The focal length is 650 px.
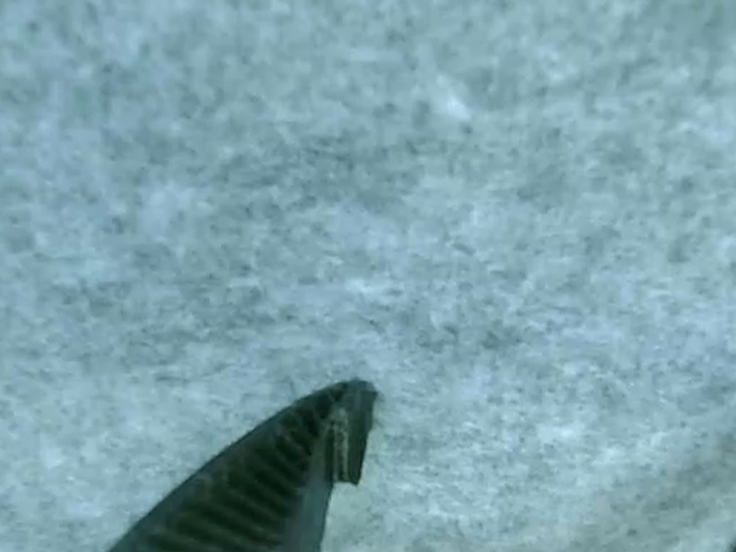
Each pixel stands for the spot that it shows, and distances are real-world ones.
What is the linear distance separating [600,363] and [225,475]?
6.5cm

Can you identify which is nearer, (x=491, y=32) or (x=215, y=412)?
(x=491, y=32)

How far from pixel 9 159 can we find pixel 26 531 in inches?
2.88

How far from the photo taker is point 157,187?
106mm

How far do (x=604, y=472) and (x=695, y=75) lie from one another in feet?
0.24

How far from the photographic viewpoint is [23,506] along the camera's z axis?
0.420 feet

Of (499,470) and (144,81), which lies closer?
(144,81)

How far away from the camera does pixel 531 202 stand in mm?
102

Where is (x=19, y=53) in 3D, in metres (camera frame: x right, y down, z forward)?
(-0.052, -0.033, 0.101)

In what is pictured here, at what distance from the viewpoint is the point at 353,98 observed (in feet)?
0.32

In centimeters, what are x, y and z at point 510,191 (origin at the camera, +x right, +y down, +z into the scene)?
(2.3, -1.4, 10.2)

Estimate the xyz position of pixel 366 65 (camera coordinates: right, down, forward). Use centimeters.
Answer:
(0.0, -3.1, 9.6)

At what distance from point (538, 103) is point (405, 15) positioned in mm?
24

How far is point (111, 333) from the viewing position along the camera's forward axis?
0.370 feet

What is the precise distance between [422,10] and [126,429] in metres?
0.09

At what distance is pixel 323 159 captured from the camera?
10.3 cm

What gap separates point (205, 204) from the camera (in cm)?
10.7

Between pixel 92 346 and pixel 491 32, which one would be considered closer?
pixel 491 32

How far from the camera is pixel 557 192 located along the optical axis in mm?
101

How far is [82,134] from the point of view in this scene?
10.4cm
